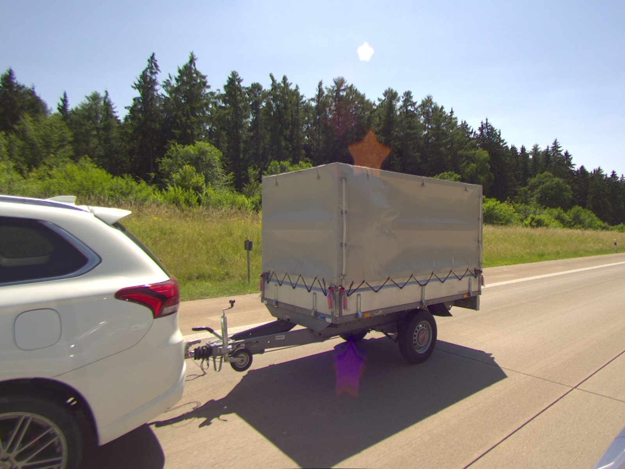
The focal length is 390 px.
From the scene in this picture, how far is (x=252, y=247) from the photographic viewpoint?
3.01 m

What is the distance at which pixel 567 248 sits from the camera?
91.6 ft

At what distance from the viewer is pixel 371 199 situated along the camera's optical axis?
3.88m

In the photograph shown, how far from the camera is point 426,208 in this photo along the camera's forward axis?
4.35 m

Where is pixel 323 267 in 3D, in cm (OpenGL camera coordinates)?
(13, -37, -452)

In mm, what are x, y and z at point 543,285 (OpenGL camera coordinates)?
(6242, -1328, -10195)

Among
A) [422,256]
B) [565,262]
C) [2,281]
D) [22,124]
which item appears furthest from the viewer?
[22,124]

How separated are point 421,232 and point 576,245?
30.7 metres

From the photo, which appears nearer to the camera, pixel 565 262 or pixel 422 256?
pixel 422 256

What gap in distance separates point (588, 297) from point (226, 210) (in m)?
8.89

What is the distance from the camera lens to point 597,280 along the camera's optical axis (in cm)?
1145

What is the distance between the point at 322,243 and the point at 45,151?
40662 mm

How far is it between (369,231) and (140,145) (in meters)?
55.1

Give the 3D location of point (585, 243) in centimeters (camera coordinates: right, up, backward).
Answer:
(2446, -75, -3366)

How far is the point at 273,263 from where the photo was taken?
3.08 m

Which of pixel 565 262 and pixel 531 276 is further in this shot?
pixel 565 262

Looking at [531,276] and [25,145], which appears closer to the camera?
[531,276]

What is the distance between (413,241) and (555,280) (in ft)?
31.4

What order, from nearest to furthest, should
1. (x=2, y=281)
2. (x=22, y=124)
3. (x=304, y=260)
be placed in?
(x=2, y=281)
(x=304, y=260)
(x=22, y=124)

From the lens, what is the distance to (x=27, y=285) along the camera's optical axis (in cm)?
213

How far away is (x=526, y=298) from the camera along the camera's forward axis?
8227 mm

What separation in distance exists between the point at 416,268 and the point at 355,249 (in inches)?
27.7

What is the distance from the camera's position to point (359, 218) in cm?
401
